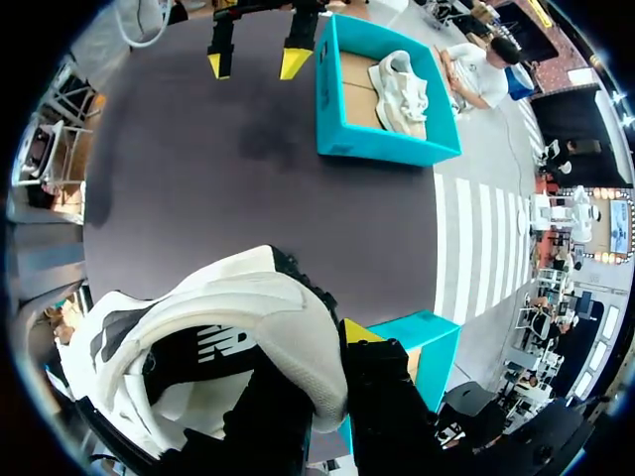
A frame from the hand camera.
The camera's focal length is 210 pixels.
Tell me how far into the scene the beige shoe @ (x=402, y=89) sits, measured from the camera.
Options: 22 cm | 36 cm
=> 36 cm
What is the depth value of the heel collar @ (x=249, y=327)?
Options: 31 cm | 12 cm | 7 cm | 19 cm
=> 7 cm
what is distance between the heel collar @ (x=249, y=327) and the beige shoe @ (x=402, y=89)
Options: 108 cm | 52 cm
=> 52 cm
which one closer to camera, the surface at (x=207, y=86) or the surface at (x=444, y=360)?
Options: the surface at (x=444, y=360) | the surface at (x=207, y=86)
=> the surface at (x=207, y=86)
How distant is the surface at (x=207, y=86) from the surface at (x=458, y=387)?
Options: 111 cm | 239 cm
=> 239 cm
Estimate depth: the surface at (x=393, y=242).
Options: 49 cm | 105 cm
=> 49 cm
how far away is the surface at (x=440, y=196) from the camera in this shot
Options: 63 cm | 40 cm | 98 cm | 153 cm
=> 153 cm
